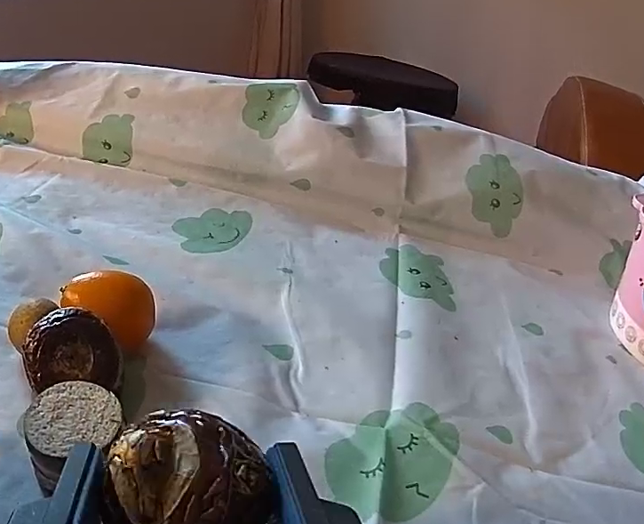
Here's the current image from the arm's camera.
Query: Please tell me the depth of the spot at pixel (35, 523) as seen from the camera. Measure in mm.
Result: 76 millimetres
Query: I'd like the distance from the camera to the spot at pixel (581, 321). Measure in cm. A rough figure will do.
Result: 32 centimetres
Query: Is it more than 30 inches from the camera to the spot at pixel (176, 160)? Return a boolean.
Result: false
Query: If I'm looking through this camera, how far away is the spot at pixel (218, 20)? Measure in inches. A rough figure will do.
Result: 81 inches
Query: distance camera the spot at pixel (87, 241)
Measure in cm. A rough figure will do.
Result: 29 centimetres
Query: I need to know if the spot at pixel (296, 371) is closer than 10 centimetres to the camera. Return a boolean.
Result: false
